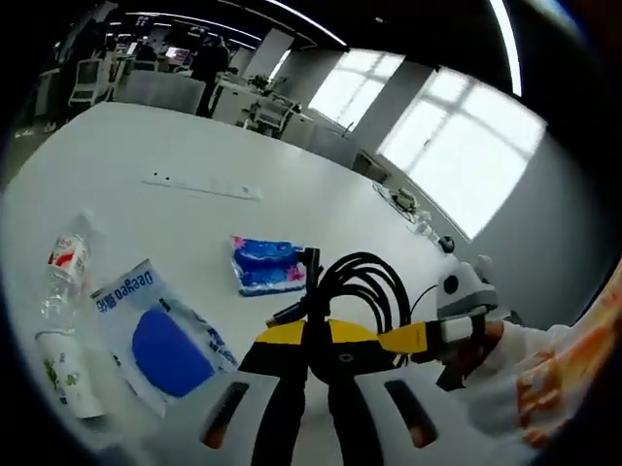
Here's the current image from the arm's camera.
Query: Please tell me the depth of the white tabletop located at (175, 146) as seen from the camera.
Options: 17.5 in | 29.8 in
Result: 17.5 in
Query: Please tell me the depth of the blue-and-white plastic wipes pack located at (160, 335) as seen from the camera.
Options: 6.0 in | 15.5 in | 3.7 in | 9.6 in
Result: 6.0 in
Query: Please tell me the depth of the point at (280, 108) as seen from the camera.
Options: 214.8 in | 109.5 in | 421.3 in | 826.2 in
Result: 109.5 in
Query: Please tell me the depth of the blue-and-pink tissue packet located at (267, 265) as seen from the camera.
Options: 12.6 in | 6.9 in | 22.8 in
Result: 12.6 in
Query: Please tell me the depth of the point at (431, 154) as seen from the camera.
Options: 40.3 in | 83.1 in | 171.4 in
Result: 83.1 in
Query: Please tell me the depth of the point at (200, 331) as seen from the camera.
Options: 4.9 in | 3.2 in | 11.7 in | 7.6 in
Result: 7.6 in
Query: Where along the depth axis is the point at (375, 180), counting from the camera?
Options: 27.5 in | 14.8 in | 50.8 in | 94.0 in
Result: 94.0 in
